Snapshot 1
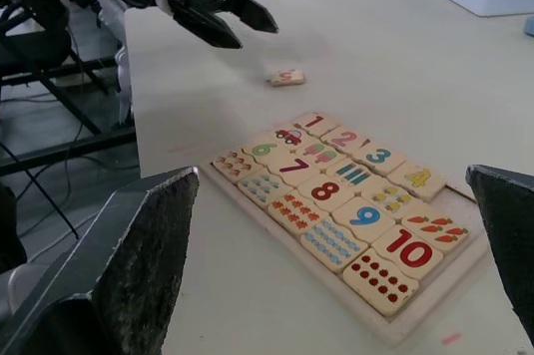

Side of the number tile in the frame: right.
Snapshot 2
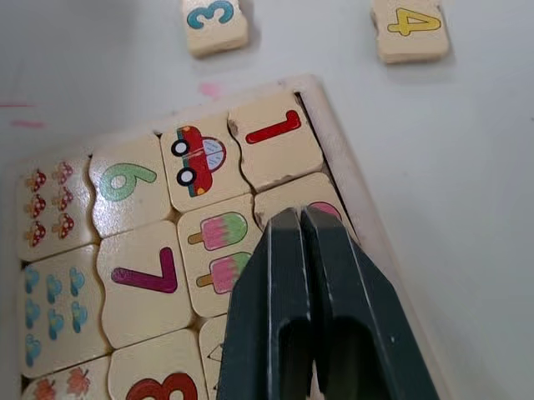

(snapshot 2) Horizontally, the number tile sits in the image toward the left.
